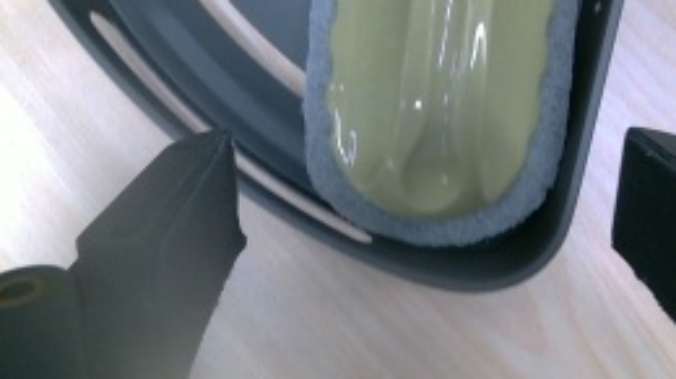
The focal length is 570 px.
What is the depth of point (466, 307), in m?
0.201
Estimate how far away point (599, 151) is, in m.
0.194
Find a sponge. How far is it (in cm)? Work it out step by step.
Pixel: (456, 180)
Opposite edges: (310, 19), (572, 38)
Apparent span = sqrt((572 - 310)^2 + (38 - 19)^2) = 263 px
Real span: about 7.7 cm
Distance from the camera = focal length * real span / apparent span = 570 * 7.7 / 263 = 16.7 cm
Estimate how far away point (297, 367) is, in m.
0.207
